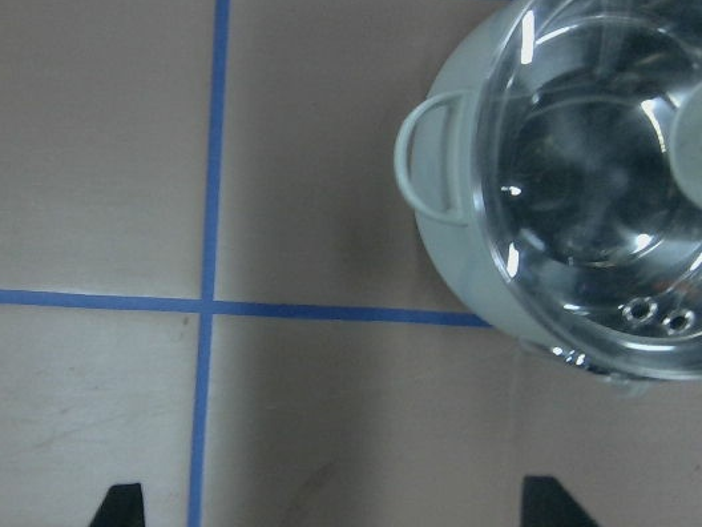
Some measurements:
Along the hand's own axes, what displacement gets it to the pot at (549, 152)? Round it.
Answer:
Right 17 cm / up 11 cm / forward 26 cm.
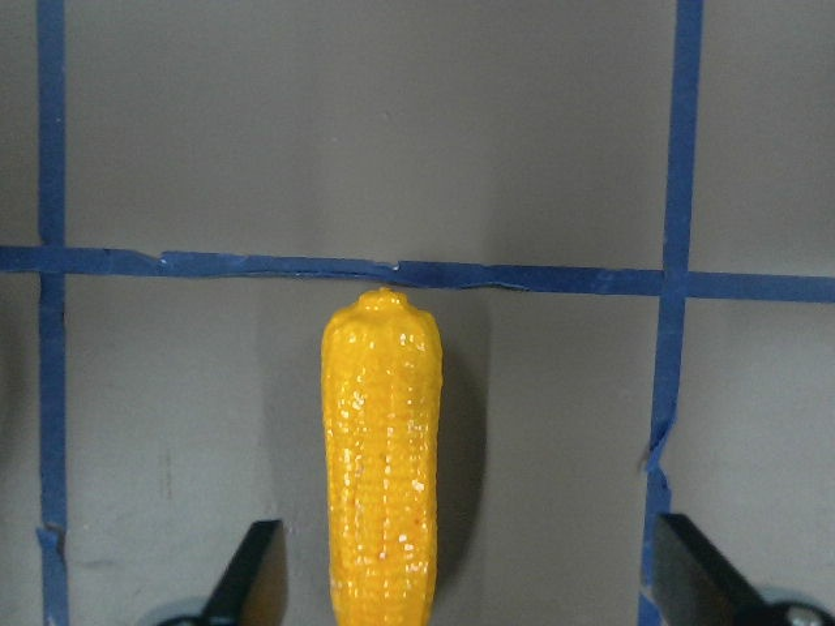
Along the hand's own axes, what displacement gets it to the corn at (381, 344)? Round it.
Answer:
Left 2 cm / up 5 cm / forward 4 cm.
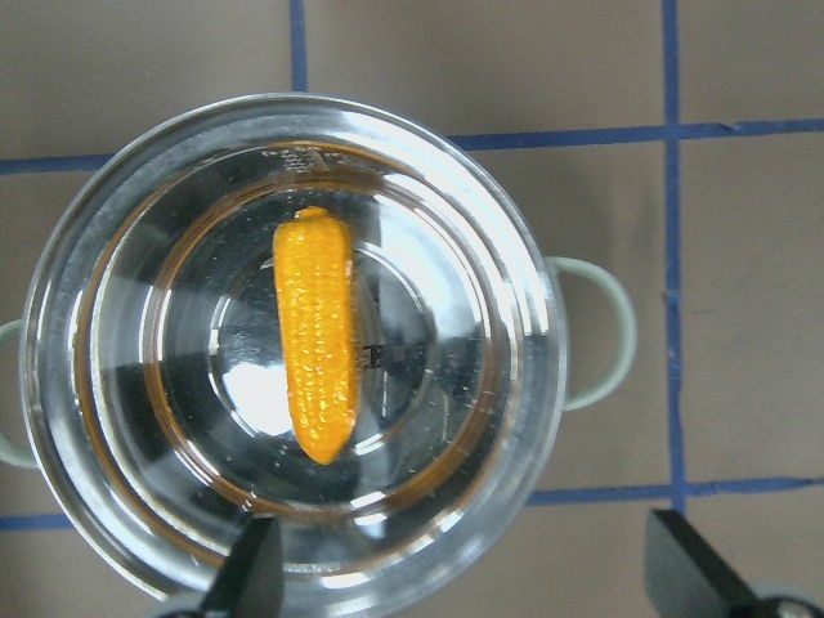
Along the hand's own axes, what displacement gets it to the corn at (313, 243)? Round it.
Answer:
Left 6 cm / up 8 cm / forward 15 cm.
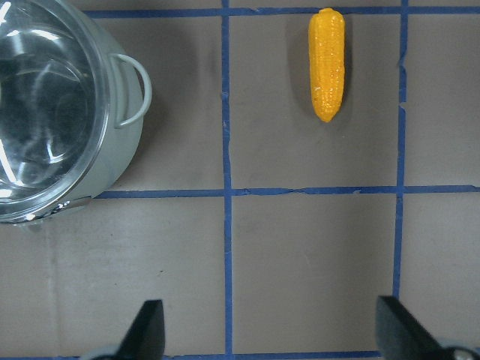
Along the hand's own axes, what displacement gets it to the corn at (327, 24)? Round it.
Answer:
Right 9 cm / up 22 cm / forward 28 cm.
